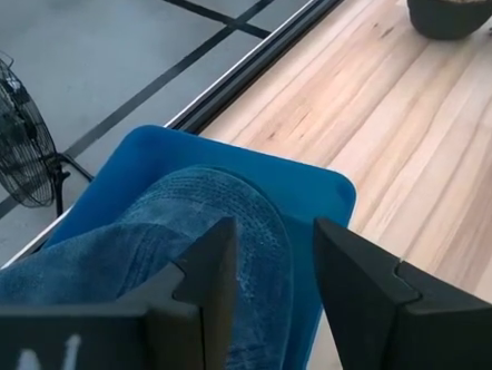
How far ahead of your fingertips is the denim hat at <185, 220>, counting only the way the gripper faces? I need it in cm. About 11 cm
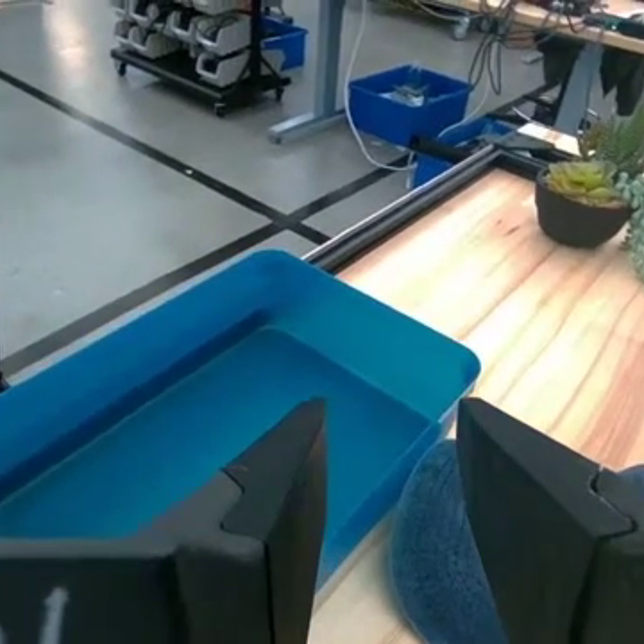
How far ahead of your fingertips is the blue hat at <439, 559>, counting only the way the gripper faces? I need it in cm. About 14 cm
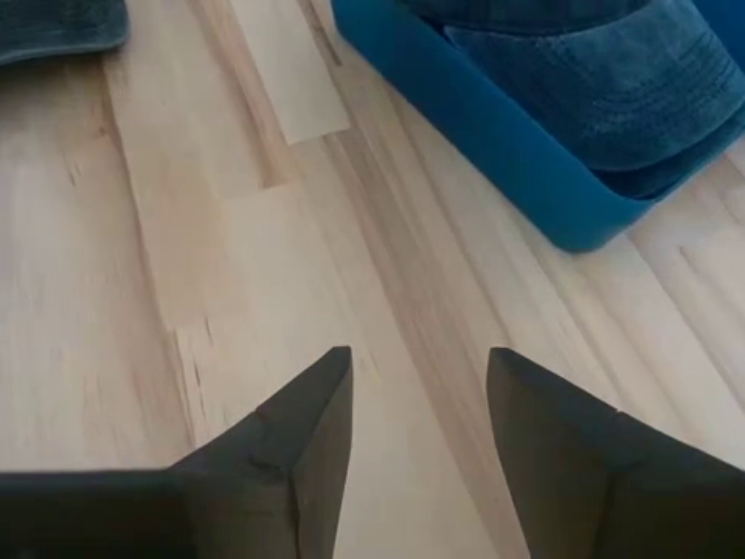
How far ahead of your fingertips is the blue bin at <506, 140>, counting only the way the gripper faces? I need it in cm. About 17 cm
